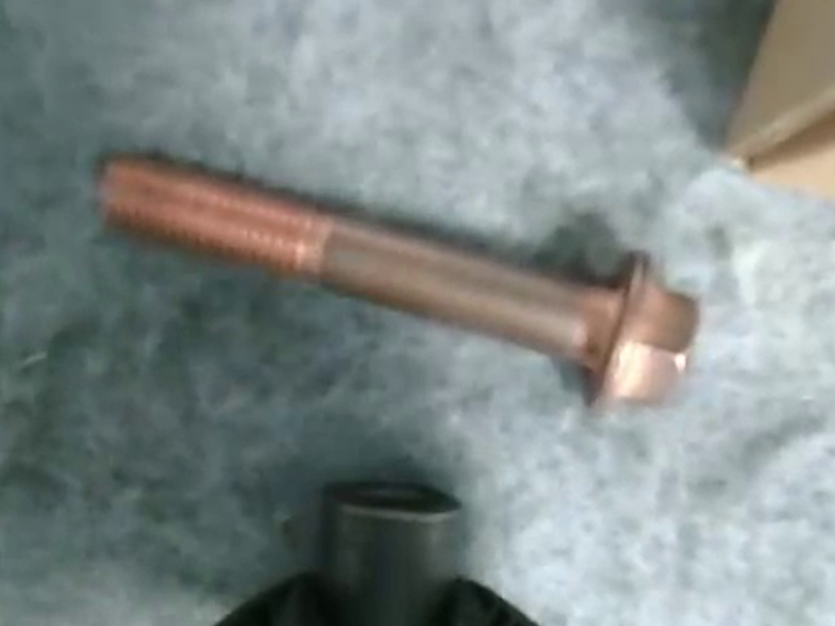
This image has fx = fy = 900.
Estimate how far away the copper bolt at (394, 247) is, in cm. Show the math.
True size ≈ 6.9 cm
Endpoints: (146, 156), (686, 356)
Apparent size = √((686 - 146)² + (356 - 156)²) = 576 px
Distance = focal length · true size / apparent size = 900 · 6.9 / 576 = 10.8 cm
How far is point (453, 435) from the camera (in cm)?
11.7
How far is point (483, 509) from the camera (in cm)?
11.8
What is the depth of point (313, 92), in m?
0.110
